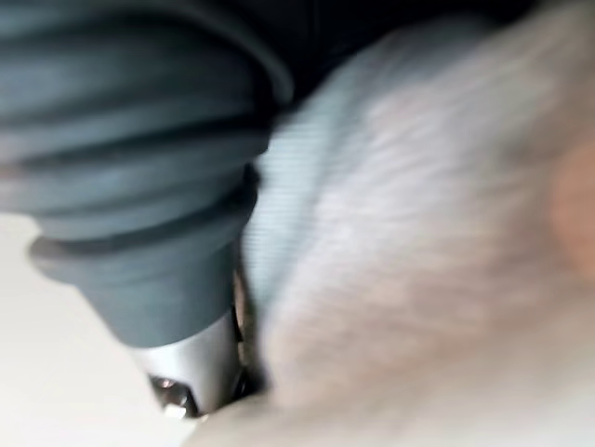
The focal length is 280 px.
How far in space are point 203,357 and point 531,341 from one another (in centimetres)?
16.7

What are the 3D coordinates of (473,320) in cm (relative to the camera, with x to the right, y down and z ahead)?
(6.7, 3.2, 10.5)

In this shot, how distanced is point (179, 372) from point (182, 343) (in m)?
0.030

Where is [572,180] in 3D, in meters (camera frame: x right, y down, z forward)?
(0.072, -0.014, 0.072)

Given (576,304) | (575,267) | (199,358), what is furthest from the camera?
(199,358)

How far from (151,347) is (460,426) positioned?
14.6cm

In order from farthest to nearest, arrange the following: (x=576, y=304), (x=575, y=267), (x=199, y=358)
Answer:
(x=199, y=358) → (x=576, y=304) → (x=575, y=267)

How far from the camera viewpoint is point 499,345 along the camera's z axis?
0.098m

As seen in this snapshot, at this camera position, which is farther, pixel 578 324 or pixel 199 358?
pixel 199 358

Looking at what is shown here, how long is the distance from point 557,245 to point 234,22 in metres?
0.105

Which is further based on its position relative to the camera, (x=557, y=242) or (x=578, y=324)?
(x=578, y=324)

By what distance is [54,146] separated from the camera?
0.306 feet

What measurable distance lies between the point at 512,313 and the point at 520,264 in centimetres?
1.7

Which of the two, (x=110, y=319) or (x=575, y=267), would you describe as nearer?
(x=575, y=267)

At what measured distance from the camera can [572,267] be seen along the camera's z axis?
0.069 metres

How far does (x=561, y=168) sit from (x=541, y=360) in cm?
6.1

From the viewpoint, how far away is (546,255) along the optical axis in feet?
0.246

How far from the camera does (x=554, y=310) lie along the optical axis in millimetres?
92

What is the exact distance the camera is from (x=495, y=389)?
91 millimetres

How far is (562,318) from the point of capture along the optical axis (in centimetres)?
9.4

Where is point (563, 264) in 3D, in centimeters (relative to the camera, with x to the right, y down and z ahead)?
(6.9, 0.7, 7.0)

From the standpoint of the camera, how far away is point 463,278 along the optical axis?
0.111 meters

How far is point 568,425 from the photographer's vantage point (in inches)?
3.06
